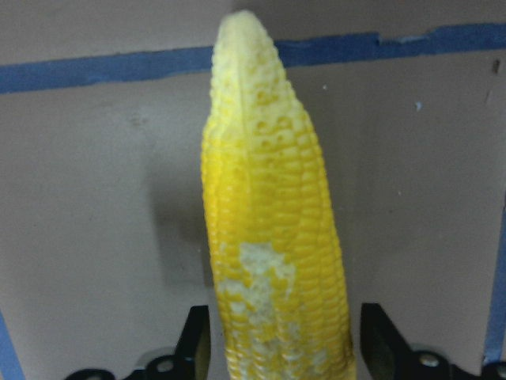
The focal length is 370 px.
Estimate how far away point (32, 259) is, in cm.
15.8
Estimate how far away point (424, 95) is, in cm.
14.6
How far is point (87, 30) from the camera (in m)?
0.13
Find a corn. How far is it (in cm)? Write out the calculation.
Pixel: (280, 285)
Opposite edges: (205, 208), (328, 191)
Size in pixels = sqrt((328 - 205)**2 + (208 - 191)**2) = 124 px
Real size ~ 4.2 cm
Depth = focal length * real size / size in pixels = 370 * 4.2 / 124 = 12.5 cm
